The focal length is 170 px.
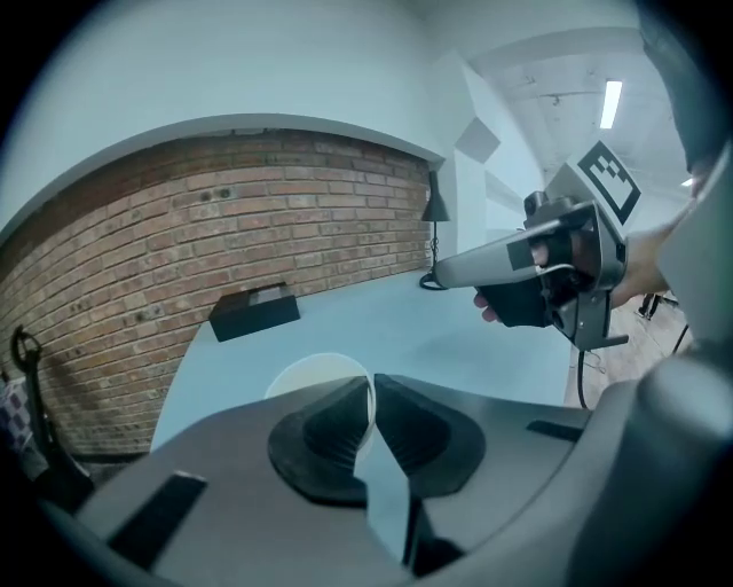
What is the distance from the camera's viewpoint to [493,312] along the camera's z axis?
15.1 centimetres

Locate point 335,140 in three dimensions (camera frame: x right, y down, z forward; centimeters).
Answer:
(-14.5, -65.5, 61.2)

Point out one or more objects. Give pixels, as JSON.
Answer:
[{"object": "cup", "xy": [312, 375]}]

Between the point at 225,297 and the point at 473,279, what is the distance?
0.70 m

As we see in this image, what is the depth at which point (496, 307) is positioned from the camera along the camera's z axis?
14.3 cm

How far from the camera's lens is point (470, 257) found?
0.12 meters

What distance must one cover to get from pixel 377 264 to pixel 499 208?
6.088ft

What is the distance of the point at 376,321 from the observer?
0.48 m

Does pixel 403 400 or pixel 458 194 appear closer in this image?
pixel 403 400

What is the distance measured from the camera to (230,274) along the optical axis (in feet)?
1.77

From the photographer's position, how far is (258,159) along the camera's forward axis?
0.49 meters

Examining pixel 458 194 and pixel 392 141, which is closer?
pixel 392 141

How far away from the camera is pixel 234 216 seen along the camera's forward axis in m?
0.50

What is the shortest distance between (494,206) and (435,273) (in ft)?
6.95

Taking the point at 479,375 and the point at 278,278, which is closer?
the point at 479,375

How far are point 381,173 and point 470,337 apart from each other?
0.83 meters

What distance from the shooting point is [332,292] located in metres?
0.73

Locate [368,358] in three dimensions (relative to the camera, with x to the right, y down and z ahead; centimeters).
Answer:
(0.0, 13.8, 34.2)
